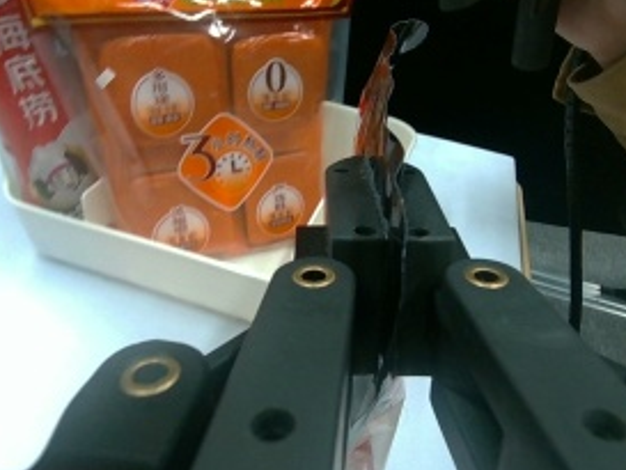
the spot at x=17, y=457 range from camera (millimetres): 235
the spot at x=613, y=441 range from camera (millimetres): 48
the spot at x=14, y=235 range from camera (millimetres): 350
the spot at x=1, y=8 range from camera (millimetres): 252
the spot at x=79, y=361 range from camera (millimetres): 277
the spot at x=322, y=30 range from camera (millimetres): 301
